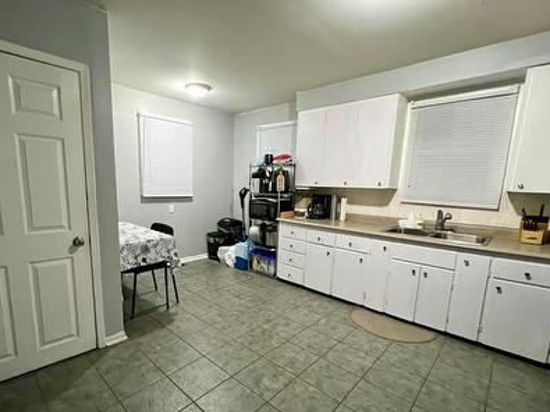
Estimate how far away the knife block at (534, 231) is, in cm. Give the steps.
Edges: (519, 229), (548, 229)
Real size ≈ 24.7 cm
Size in pixels = 548 - 519 = 29 px
Focal length ≈ 270 px
Distance = focal length * real size / size in pixels = 270 * 24.7 / 29 = 230.0 cm
